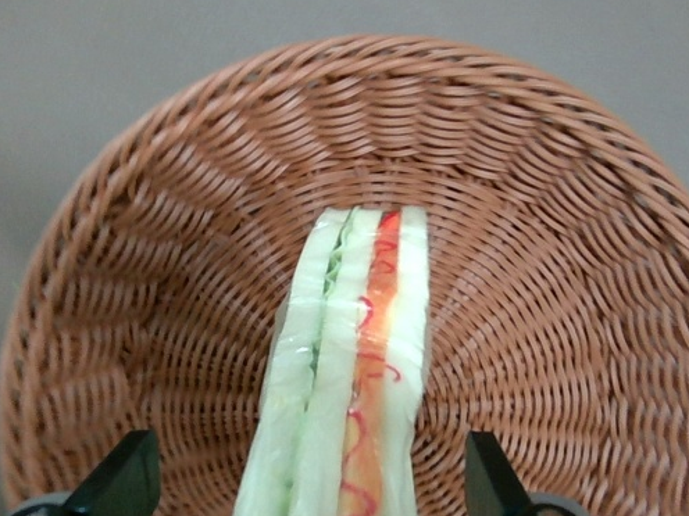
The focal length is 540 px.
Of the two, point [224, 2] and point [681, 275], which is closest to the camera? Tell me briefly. Point [681, 275] is the nearer one.
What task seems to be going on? The gripper seems to be picking up or placing a wrapped sandwich in a wicker basket.
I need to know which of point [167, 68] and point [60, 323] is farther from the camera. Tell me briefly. Looks like point [167, 68].
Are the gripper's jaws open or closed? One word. Open
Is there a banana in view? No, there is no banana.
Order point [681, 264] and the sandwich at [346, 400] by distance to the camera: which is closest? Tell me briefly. The sandwich at [346, 400] is closest.
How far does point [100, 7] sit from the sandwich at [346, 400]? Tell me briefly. Approximately 213mm.
